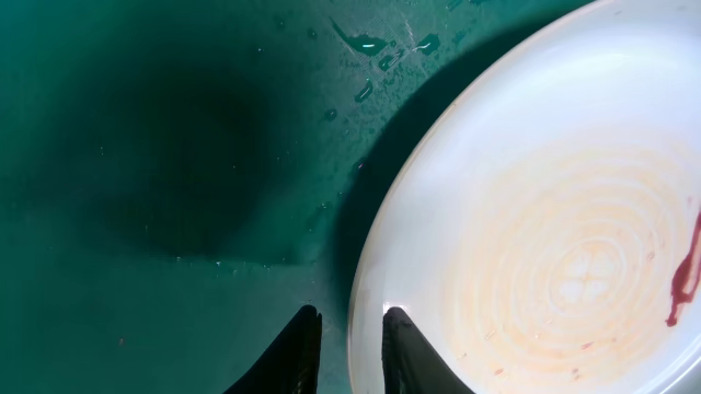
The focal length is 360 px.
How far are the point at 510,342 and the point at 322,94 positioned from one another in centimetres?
10.3

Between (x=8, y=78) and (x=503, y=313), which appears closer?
(x=8, y=78)

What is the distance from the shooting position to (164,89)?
9.1 cm

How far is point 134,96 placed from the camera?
0.09 metres

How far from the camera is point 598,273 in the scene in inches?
4.68

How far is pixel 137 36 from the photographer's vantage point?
8.7cm

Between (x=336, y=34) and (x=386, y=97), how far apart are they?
0.071ft

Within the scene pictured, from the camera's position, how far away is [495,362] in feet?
0.41

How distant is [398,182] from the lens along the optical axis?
103mm

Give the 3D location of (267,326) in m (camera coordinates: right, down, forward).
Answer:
(-0.028, 0.042, 0.116)

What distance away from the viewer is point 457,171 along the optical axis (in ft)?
0.32

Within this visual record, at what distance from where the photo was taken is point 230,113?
0.10 metres

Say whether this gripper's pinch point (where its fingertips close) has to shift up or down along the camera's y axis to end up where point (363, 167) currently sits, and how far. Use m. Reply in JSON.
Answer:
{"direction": "up", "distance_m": 0.043}

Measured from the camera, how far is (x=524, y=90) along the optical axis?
95 mm

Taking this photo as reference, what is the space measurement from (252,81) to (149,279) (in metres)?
0.07

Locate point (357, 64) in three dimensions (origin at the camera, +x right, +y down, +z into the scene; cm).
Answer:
(0.1, -3.7, 9.8)

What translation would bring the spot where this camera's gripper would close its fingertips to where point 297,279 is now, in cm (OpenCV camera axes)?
(-1.7, -0.8, 1.8)

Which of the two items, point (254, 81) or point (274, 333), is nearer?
point (254, 81)

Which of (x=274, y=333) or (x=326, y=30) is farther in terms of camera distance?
(x=274, y=333)

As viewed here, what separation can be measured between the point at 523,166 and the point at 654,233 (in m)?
0.06

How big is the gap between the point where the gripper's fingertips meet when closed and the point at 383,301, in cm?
1.7

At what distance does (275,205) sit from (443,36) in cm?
6.8

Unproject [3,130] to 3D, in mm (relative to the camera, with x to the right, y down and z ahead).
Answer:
(-87, -17, 88)

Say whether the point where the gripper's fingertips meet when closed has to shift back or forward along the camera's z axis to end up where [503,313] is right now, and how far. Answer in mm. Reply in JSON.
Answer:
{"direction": "forward", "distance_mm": 21}

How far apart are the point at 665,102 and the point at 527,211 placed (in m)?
0.05
